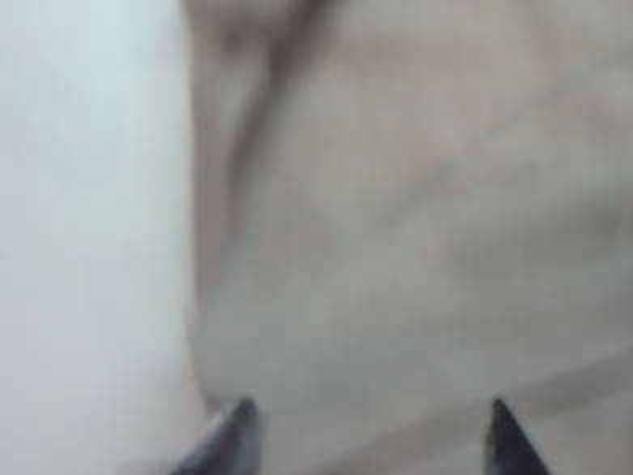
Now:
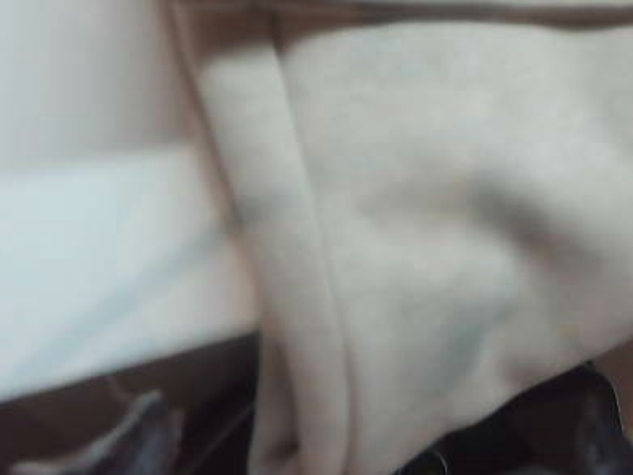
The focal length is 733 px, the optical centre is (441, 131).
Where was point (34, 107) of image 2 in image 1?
out of view
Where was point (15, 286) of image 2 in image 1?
out of view
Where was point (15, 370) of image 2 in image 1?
out of view
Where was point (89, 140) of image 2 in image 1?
out of view
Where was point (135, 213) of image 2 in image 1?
out of view
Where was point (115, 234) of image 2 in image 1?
out of view
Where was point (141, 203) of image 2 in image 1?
out of view
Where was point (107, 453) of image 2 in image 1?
on the gripper
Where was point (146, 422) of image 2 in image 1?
on the gripper
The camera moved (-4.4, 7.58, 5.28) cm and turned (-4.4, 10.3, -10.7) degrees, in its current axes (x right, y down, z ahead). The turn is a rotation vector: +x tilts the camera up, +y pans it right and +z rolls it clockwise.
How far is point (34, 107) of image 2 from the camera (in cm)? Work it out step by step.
Match in image 1: out of view, so can't triangulate
Estimated depth ≈ 10.8 cm
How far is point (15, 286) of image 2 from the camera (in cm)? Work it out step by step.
Match in image 1: out of view, so can't triangulate
Estimated depth ≈ 10.6 cm
